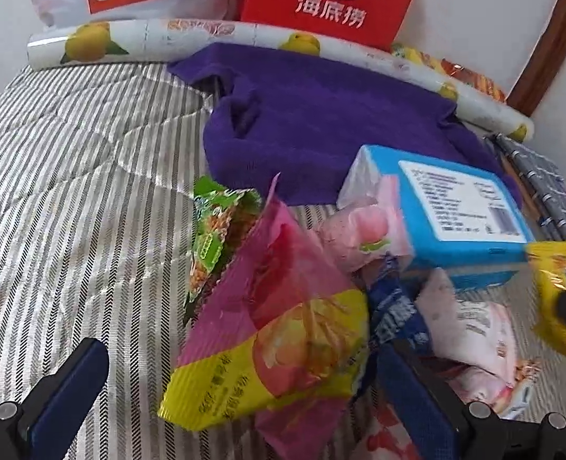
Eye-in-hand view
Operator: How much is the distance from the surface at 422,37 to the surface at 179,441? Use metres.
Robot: about 0.700 metres
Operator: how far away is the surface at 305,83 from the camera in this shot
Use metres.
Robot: about 0.357 metres
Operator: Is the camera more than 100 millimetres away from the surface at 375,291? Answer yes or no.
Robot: yes
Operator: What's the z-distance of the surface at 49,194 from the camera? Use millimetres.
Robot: about 185 millimetres
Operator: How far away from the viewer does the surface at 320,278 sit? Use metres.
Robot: about 0.126 metres
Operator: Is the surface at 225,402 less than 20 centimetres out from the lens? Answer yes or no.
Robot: yes
